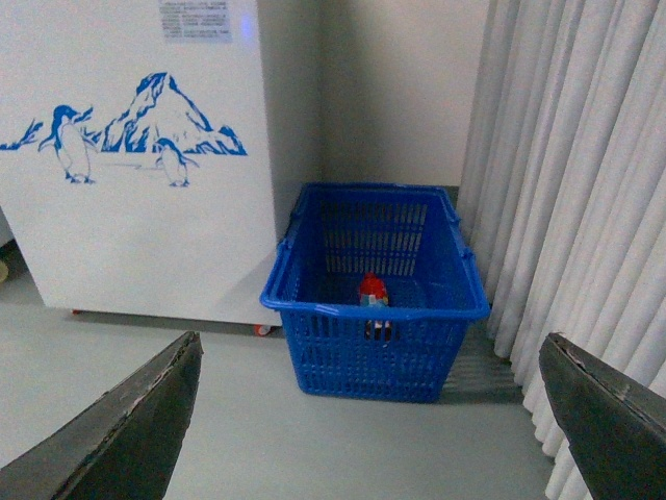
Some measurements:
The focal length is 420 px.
Compared with the spot at pixel 595,367, is the spot at pixel 618,55 closer to the camera? Reply YES or NO. NO
I need to know which is nearer the camera, the spot at pixel 171,443 or the spot at pixel 144,105. The spot at pixel 171,443 is closest.
What's the camera's distance to the spot at pixel 447,259? I need it in cm. No need to be exact. 79 centimetres or so.
Tell me if the spot at pixel 560,374 is farther away than the spot at pixel 332,405. Reply YES or NO. NO
Judging from the image, how far is the spot at pixel 595,367 from the spot at pixel 618,55? I need it in cm. No need to be exact. Straight line: 50 centimetres.
